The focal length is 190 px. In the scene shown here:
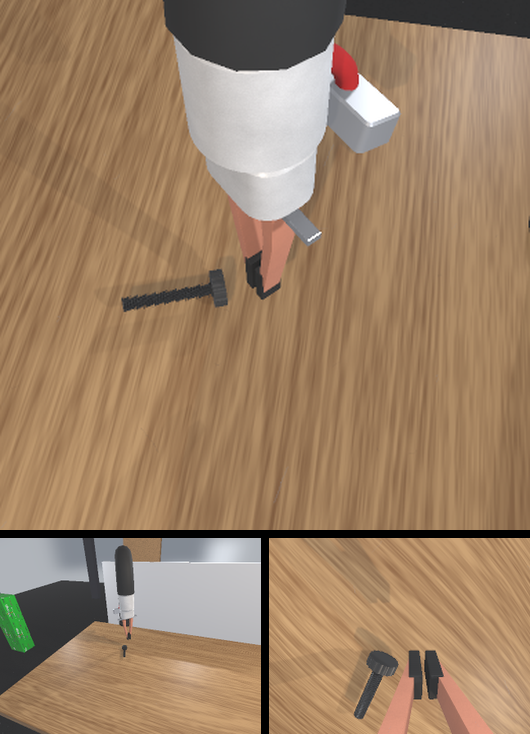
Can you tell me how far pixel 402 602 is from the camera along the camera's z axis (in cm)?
17.5

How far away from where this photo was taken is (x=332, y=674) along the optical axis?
0.655 ft

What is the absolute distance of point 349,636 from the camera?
18.6cm

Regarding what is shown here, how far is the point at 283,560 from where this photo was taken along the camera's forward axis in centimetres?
16.2

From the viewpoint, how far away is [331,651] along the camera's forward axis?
0.191 metres

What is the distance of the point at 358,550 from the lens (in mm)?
160

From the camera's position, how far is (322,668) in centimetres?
19.8

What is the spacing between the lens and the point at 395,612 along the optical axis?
0.583 feet

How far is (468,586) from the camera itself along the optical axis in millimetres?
169
